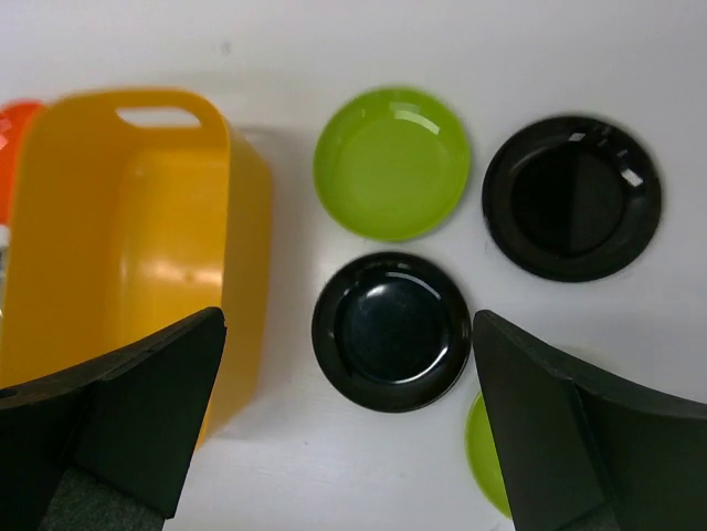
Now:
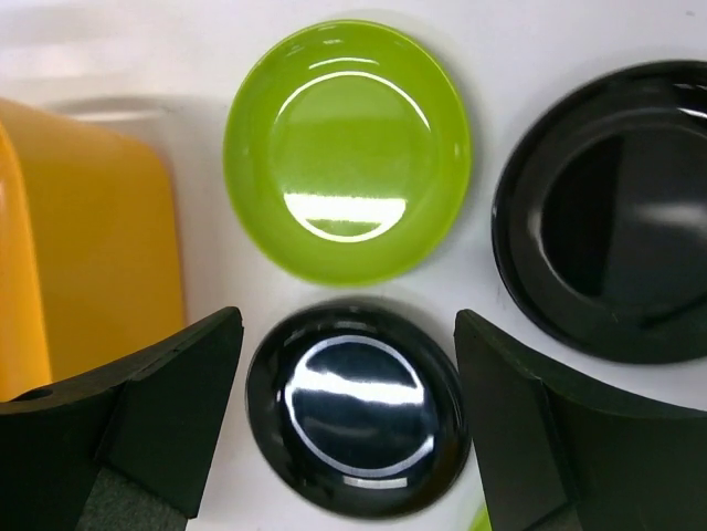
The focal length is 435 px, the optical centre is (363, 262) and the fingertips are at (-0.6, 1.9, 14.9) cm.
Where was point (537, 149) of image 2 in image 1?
[505, 159]
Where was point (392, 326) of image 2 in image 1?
[420, 263]
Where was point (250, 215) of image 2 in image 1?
[327, 194]
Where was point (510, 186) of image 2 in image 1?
[491, 180]
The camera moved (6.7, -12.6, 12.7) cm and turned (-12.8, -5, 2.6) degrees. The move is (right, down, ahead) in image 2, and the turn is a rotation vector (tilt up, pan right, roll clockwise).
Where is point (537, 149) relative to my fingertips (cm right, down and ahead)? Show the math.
Match in image 1: (505, 159)
Lens distortion: small
Corrected for the turn = (505, 159) rotated by (12.8, 5, -2.6) degrees = (555, 34)
Disparity in y = 34 - 149 = -115 px
Pixels from centre = 34 - 262 = -228 px
Depth = (focal length * move down - pixels from centre * move ahead) / disparity = (435 * (-12.6) - (-228) * 12.7) / (-115) = (-5481 - (-2895.6)) / (-115) = -2585.4 / (-115) = 22.5 cm
Right of the camera = (x - centre x) * depth / focal length = (537 - 363) * 22.5 / 435 = 9.0 cm
Down from the camera = (y - centre y) * depth / focal length = (149 - 262) * 22.5 / 435 = -5.8 cm
From the fingertips = (right, down, depth) - fingertips = (9.0, -5.8, 22.5) - (-0.6, 1.9, 14.9) = (9.6, -7.7, 7.6) cm
Between the fingers? no
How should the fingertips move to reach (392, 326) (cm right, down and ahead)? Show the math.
Match in image 1: (420, 263)
Lens distortion: small
Corrected for the turn = (420, 263) rotated by (12.8, 5, -2.6) degrees = (459, 160)
Disparity in y = 160 - 326 = -166 px
Pixels from centre = 160 - 262 = -102 px
Depth = (focal length * move down - pixels from centre * move ahead) / disparity = (435 * (-12.6) - (-102) * 12.7) / (-166) = (-5481 - (-1295.4)) / (-166) = -4185.6 / (-166) = 25.2 cm
Right of the camera = (x - centre x) * depth / focal length = (392 - 363) * 25.2 / 435 = 1.7 cm
Down from the camera = (y - centre y) * depth / focal length = (326 - 262) * 25.2 / 435 = 3.7 cm
From the fingertips = (right, down, depth) - fingertips = (1.7, 3.7, 25.2) - (-0.6, 1.9, 14.9) = (2.3, 1.8, 10.3) cm
Between the fingers? no
